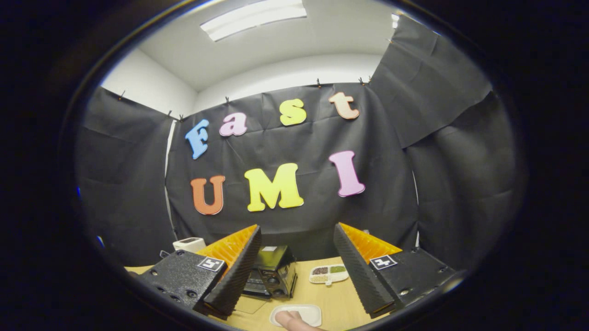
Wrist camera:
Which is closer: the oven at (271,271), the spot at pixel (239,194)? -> The oven at (271,271) is closest.
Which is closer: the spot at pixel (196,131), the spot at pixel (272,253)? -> The spot at pixel (272,253) is closest.
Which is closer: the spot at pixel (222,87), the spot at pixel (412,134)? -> The spot at pixel (412,134) is closest.
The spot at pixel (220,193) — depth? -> 906 mm.
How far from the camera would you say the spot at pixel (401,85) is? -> I'd estimate 600 mm.
